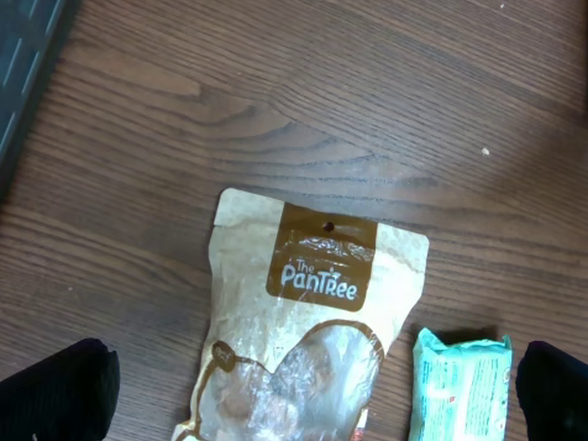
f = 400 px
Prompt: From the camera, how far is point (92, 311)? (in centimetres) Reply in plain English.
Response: The distance from the camera to point (92, 311) is 28.6 centimetres.

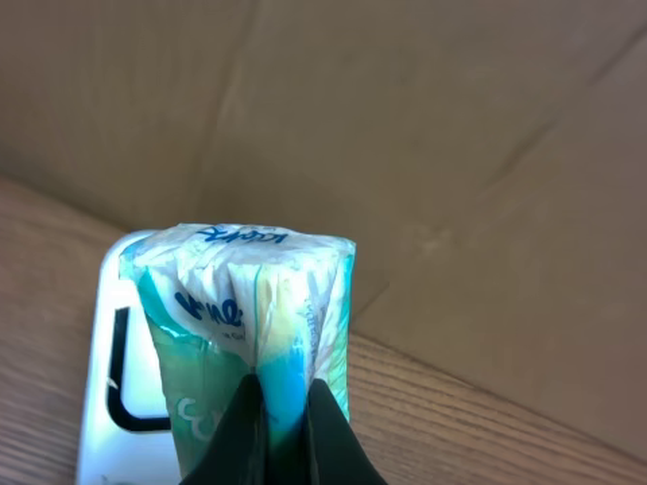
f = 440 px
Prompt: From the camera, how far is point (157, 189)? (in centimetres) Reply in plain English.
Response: The distance from the camera to point (157, 189) is 29.6 centimetres.

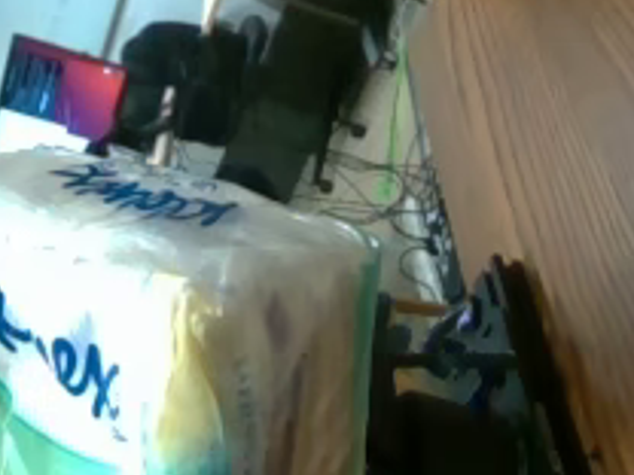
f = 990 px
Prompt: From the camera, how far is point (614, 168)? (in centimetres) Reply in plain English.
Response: The distance from the camera to point (614, 168) is 55.6 centimetres.

